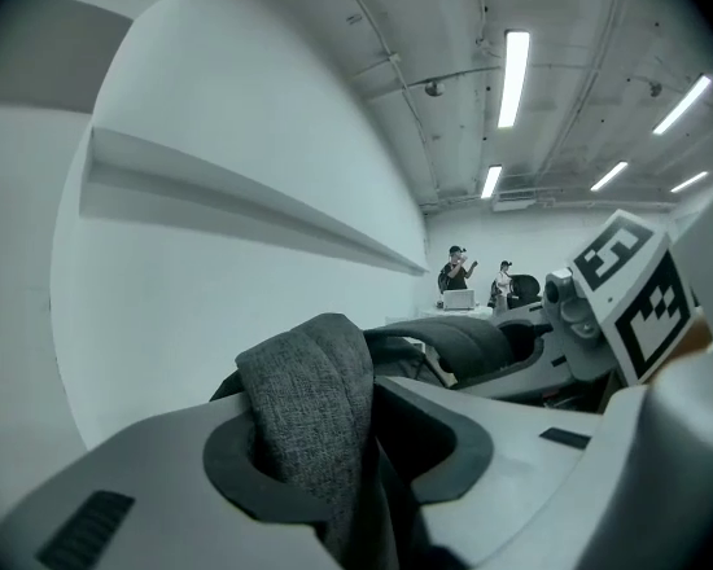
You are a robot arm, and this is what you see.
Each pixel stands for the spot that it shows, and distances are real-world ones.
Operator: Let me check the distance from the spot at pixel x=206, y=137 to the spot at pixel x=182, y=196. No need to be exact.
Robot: I'd say 19 cm.
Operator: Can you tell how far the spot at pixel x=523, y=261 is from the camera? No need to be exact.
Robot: Approximately 410 cm.
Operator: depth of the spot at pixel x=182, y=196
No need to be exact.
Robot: Estimated at 44 cm.
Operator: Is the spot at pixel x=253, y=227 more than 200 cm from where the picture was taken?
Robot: no
